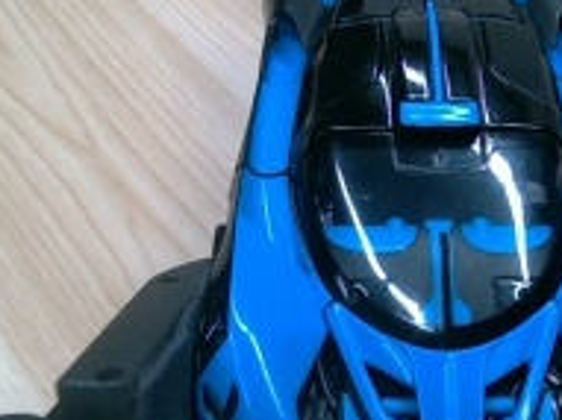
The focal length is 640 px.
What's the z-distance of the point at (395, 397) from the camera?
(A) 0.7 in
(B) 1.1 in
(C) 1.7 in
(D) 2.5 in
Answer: D
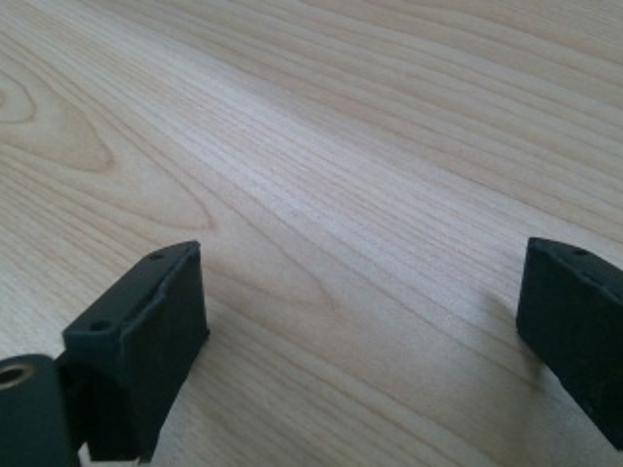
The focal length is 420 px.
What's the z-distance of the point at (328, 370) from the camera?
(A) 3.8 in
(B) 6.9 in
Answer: A
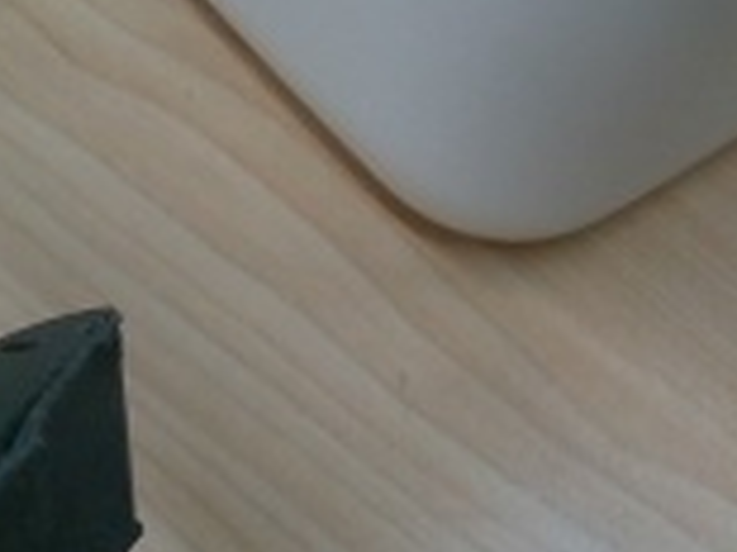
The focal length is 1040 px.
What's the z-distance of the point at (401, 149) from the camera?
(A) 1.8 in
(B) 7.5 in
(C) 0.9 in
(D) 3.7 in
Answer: B
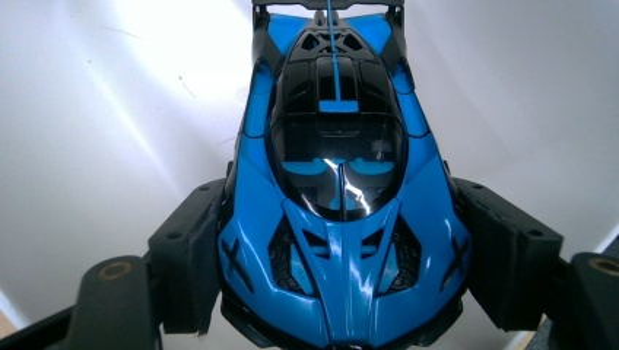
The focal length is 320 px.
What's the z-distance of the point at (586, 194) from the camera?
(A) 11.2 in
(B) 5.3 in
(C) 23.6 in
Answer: A
